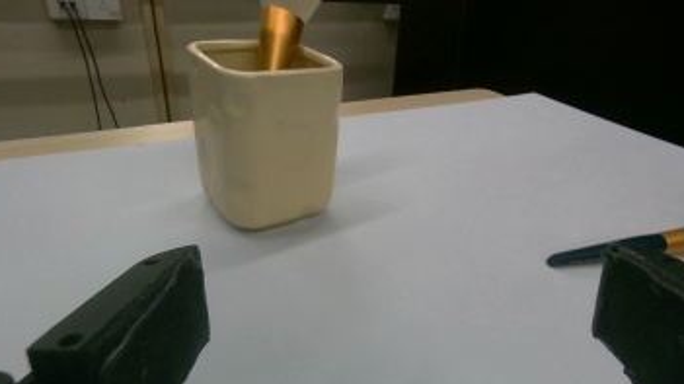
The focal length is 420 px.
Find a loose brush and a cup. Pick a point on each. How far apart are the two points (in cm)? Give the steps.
Loose brush: at (665, 240), depth: about 31.5 cm
Cup: at (266, 133), depth: about 25.1 cm
Difference across the image: about 29.4 cm
Depth difference = 31.5 - 25.1 = 6.4 cm
Distance = sqrt(difference across the image^2 + depth difference^2) = sqrt(29.4^2 + 6.4^2) = 30.1 cm
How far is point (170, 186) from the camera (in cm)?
33.2
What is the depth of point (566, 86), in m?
1.148
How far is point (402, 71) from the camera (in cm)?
142.0
